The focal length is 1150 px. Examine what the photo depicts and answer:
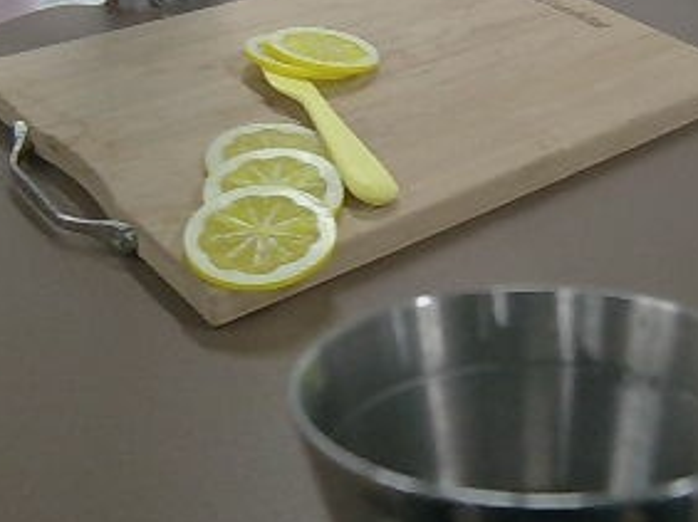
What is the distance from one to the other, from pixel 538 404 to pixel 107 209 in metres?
0.378

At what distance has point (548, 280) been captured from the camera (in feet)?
1.538

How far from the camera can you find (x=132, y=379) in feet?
1.383

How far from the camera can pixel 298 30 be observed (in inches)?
23.80

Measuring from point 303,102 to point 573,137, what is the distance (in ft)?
0.420

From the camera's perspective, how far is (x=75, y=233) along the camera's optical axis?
49.5cm

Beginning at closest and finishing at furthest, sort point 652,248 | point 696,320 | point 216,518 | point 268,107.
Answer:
point 696,320 → point 216,518 → point 652,248 → point 268,107

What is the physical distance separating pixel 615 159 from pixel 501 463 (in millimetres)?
427

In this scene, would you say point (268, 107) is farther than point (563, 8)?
No

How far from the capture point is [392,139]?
1.729ft

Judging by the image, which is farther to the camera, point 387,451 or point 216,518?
point 216,518

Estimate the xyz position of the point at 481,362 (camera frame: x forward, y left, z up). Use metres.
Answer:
(0.140, -0.016, -0.012)

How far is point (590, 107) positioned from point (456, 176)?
100 millimetres

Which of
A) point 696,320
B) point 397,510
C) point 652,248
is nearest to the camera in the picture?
point 397,510

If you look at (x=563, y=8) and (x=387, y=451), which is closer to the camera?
(x=387, y=451)

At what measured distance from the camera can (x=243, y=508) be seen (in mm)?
373

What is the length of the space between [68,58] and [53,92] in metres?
0.039

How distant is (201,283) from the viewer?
43.8 cm

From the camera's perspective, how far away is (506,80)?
580 millimetres

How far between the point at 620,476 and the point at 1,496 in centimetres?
28.2

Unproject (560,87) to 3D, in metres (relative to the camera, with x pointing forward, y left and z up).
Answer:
(0.576, -0.108, 0.088)

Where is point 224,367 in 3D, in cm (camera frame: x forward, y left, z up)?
(42.6, 4.5, -3.8)

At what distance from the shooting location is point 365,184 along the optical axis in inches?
18.78
